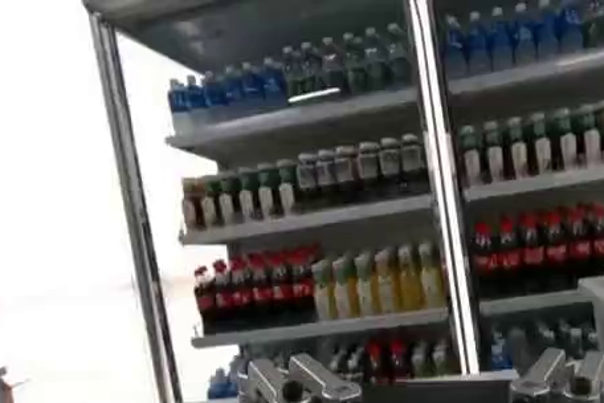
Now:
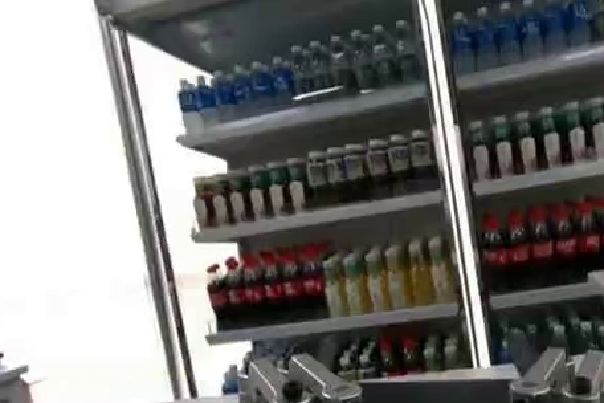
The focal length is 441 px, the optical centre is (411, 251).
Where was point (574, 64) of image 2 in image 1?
[566, 70]
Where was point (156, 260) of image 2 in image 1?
[143, 262]
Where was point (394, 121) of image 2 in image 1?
[387, 124]
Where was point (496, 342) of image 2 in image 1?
[485, 349]
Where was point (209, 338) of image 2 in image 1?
[196, 342]
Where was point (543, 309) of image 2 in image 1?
[532, 316]
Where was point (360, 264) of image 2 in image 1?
[350, 268]
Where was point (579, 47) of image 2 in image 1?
[571, 53]
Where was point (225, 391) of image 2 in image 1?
[211, 396]
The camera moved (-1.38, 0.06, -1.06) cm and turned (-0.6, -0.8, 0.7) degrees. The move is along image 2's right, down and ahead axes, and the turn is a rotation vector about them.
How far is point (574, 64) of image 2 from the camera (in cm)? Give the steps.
Match in image 1: (566, 70)
Lens distortion: small
Without the rotation = (566, 70) rotated by (0.6, 0.8, -0.7) degrees = (571, 62)
Disparity in x = 571 − 574 = -3 px, too small to triangulate
Estimated depth ≈ 131.8 cm
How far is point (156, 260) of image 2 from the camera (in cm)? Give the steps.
Match in image 1: (143, 262)
Lens distortion: small
Without the rotation = (143, 262) rotated by (0.6, 0.8, -0.7) degrees = (152, 261)
Disparity in x = 152 − 156 = -4 px, too small to triangulate
Estimated depth ≈ 220.4 cm
